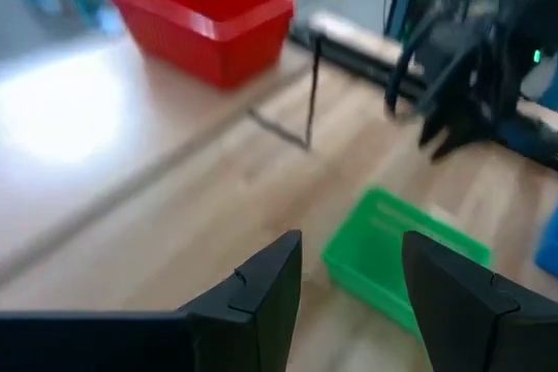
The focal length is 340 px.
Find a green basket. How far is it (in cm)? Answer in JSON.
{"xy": [363, 249], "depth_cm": 41.3}
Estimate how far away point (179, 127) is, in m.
0.297
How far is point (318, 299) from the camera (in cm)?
36.8
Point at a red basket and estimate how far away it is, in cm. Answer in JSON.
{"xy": [227, 50], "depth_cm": 29.9}
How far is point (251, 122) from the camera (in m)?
0.539
